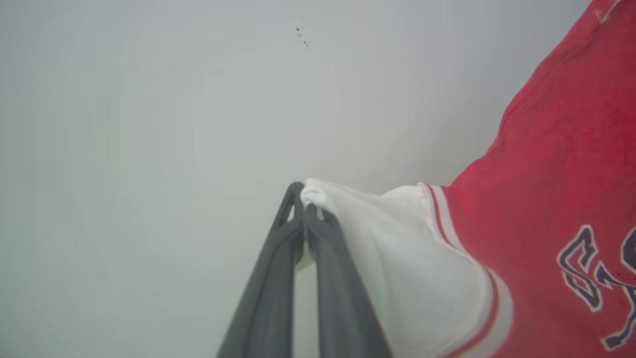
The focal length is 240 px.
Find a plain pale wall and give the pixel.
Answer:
(149, 124)

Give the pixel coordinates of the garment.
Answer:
(546, 199)

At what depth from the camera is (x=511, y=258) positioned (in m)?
0.18
